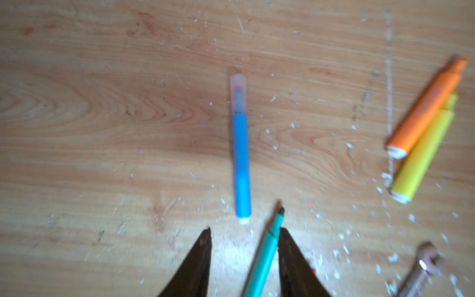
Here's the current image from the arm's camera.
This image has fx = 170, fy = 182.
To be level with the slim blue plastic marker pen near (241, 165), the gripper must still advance 2.9 in.
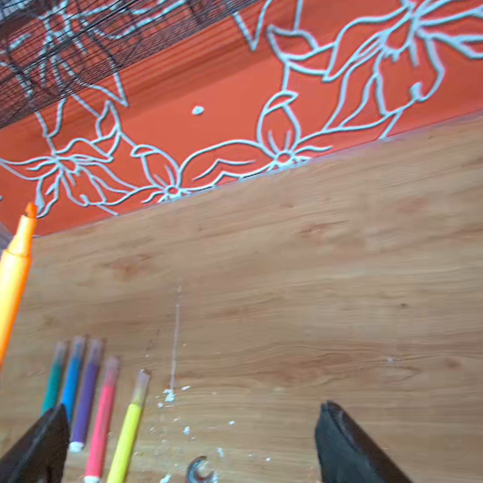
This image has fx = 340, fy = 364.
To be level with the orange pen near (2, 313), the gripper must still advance 3.2 in.
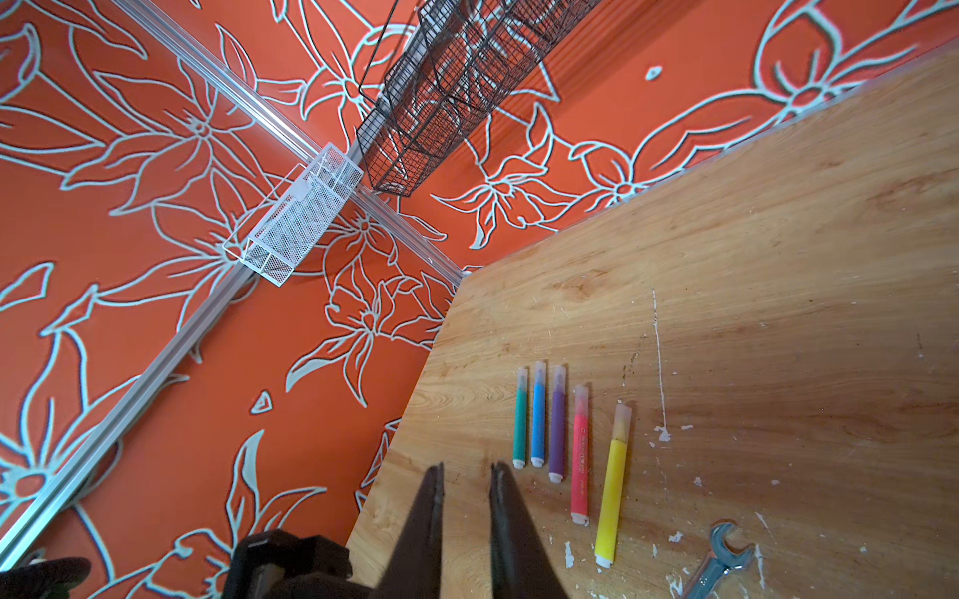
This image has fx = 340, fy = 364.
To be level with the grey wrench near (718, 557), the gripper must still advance 2.8 in.
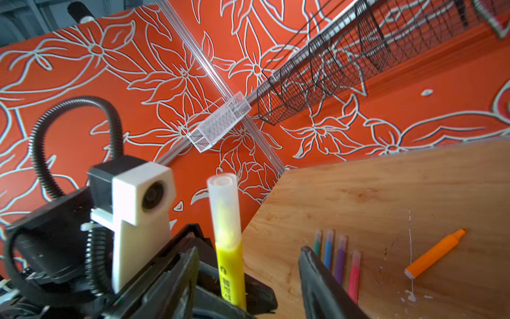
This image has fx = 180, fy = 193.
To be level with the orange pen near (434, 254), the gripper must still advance 5.2 in.
